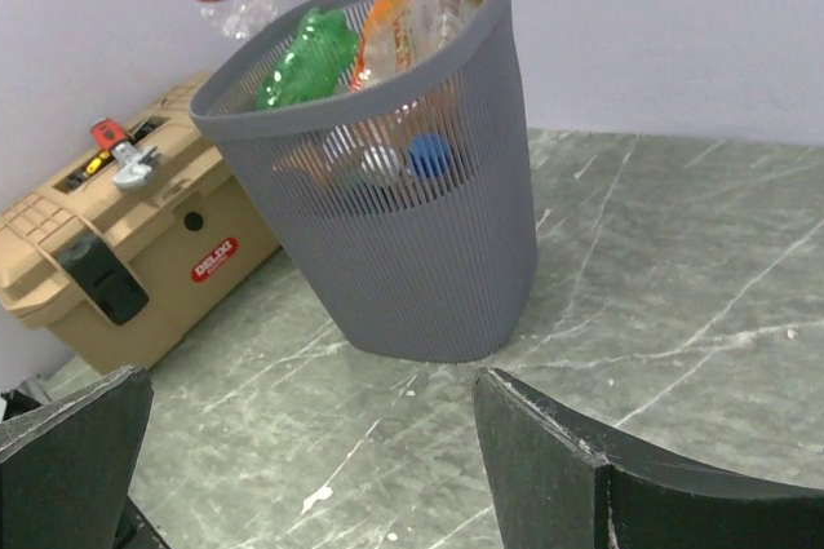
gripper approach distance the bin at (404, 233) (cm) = 24.6
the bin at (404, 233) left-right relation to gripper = right
